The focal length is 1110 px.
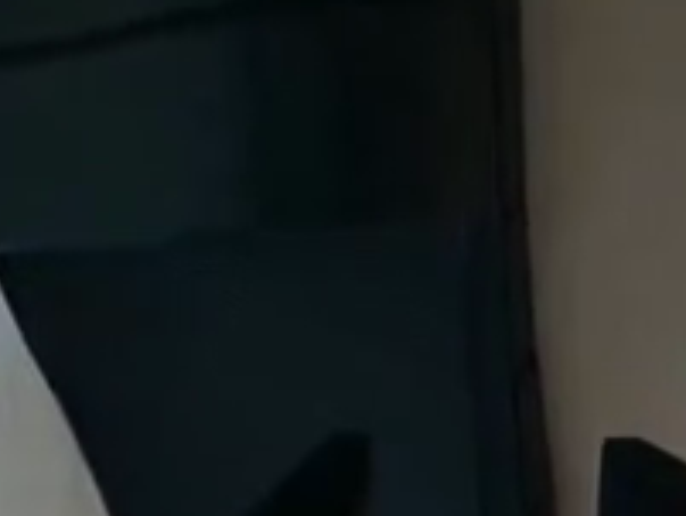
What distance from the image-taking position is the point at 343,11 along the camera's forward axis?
0.130 meters

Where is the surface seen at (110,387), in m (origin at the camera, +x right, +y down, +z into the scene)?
(-0.042, 0.024, 0.204)

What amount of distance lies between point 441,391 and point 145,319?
0.181ft

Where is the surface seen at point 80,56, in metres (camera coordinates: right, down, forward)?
(-0.031, -0.024, 0.135)

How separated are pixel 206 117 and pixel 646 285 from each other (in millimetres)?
80

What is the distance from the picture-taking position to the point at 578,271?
178 mm

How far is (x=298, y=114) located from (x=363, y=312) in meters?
0.056

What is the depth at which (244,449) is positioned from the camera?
0.198m

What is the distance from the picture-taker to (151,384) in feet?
0.658

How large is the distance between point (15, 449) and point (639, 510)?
20.5 centimetres

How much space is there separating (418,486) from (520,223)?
48 millimetres

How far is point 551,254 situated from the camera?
17.9 cm

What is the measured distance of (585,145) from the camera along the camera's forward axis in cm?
17.0

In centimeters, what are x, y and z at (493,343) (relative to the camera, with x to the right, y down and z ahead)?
(2.4, 1.4, 17.7)

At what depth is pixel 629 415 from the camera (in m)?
0.183

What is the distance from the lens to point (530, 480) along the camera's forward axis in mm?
186

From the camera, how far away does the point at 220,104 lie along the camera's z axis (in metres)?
0.130
